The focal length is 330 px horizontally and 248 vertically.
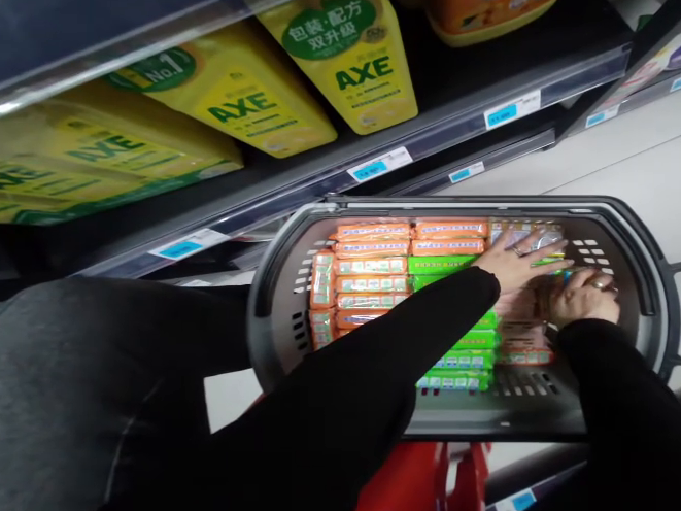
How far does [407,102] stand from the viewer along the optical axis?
32.1 cm

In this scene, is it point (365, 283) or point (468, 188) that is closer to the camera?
point (365, 283)

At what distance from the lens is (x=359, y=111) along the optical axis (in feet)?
1.035

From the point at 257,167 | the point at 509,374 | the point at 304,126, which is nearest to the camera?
the point at 304,126

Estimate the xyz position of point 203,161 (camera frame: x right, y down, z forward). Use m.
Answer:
(-0.135, -0.131, 0.394)

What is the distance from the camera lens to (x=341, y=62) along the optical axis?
235 mm

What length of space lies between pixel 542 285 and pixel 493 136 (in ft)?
1.297

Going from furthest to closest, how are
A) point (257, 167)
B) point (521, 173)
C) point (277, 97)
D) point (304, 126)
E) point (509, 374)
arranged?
point (521, 173) → point (509, 374) → point (257, 167) → point (304, 126) → point (277, 97)

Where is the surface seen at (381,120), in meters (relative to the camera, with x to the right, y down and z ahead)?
(0.042, -0.193, 0.346)

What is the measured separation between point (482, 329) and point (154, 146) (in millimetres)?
455

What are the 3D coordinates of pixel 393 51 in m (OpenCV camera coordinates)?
(0.037, -0.206, 0.233)

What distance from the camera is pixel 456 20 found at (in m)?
0.285

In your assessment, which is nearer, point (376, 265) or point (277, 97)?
point (277, 97)

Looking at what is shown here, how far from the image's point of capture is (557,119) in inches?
21.09

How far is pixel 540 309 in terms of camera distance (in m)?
0.488

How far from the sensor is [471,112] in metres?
0.340

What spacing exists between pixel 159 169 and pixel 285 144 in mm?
124

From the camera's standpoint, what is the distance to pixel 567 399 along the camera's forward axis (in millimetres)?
395

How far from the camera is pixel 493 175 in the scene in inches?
27.78

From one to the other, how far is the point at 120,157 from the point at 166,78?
0.446 ft

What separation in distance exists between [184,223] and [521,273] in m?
0.427

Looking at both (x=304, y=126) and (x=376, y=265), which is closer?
(x=304, y=126)

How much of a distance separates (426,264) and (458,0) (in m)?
0.393
